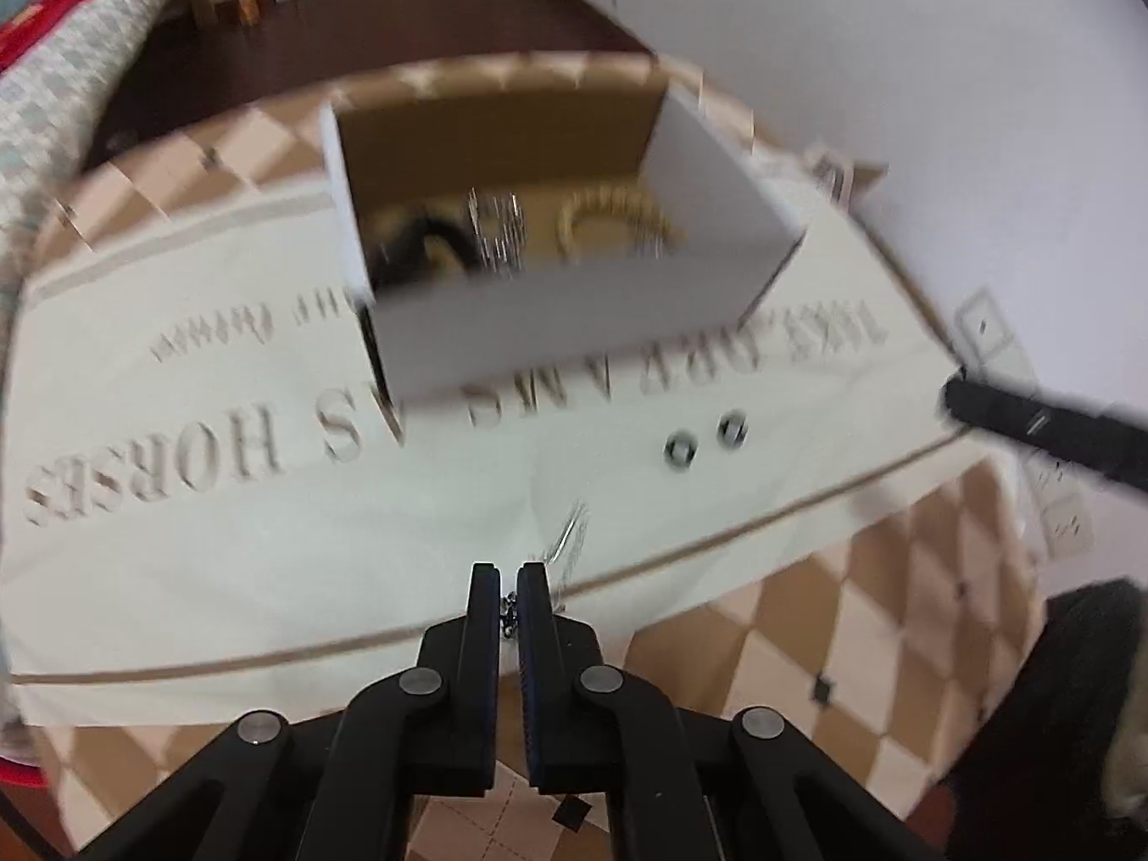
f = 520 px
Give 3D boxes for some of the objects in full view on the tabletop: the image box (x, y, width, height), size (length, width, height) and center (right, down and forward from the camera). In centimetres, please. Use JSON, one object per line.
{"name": "white cardboard box", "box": [322, 87, 480, 317], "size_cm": [18.3, 13.3, 6.9], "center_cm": [-1.0, -9.8, 22.0]}

